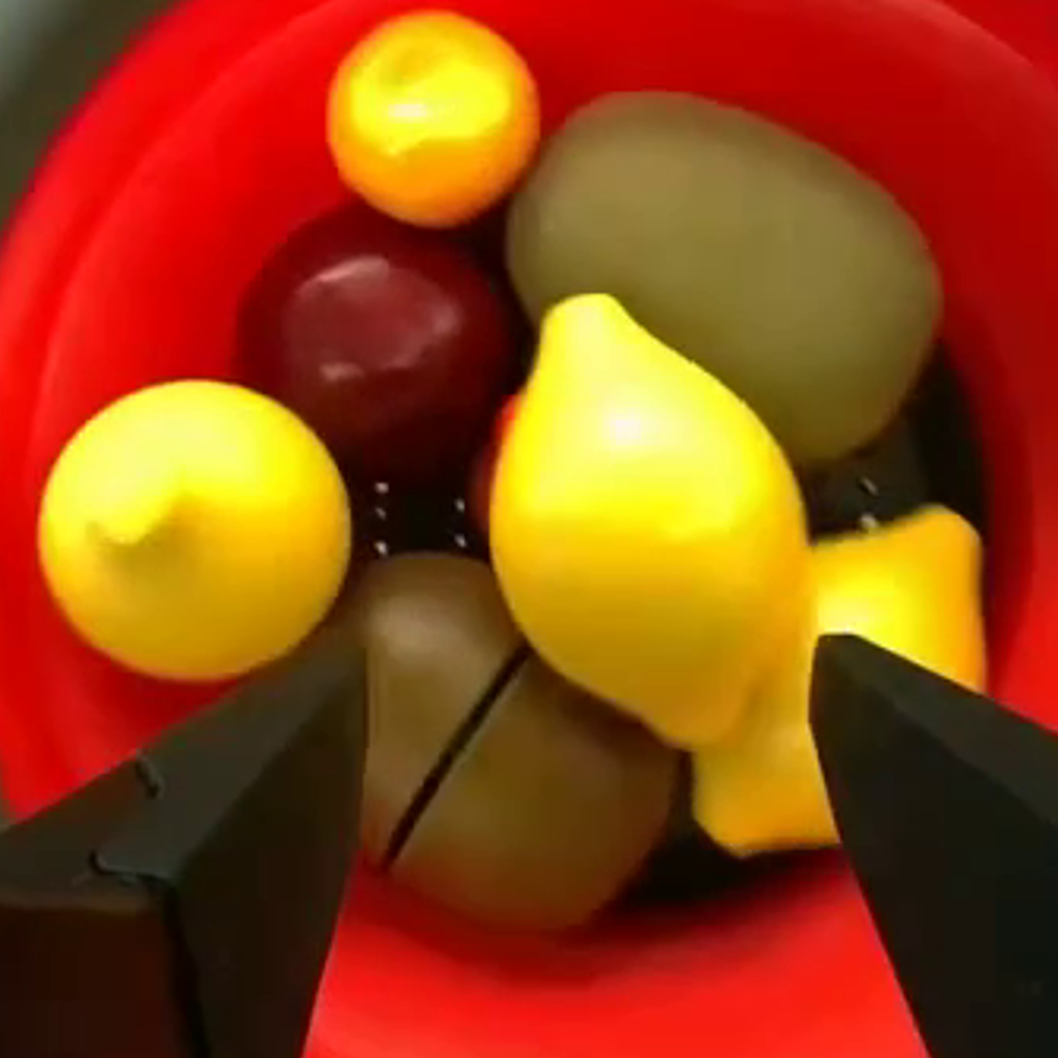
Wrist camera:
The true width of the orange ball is 31 mm.
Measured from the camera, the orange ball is 147 mm away.
